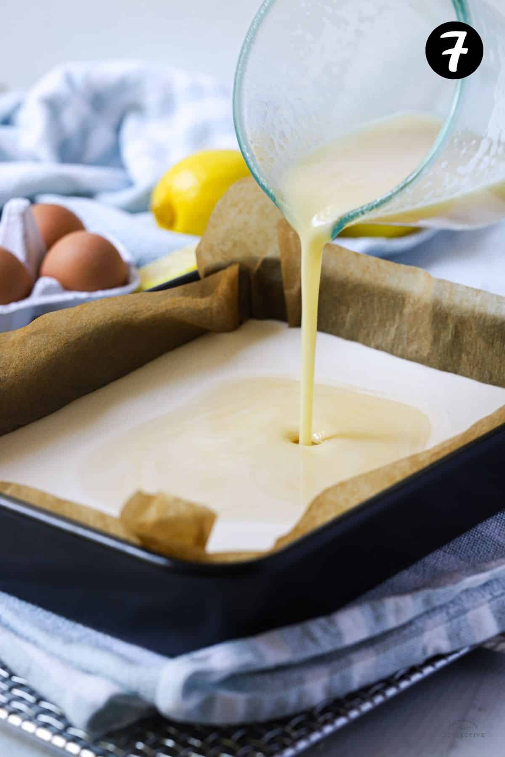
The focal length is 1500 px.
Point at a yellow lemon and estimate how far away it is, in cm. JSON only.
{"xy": [195, 189], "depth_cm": 98.2}
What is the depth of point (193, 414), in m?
0.720
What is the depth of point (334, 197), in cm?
67.6
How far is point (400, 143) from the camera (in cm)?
67.2
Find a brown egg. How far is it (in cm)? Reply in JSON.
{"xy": [85, 263], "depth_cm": 85.3}
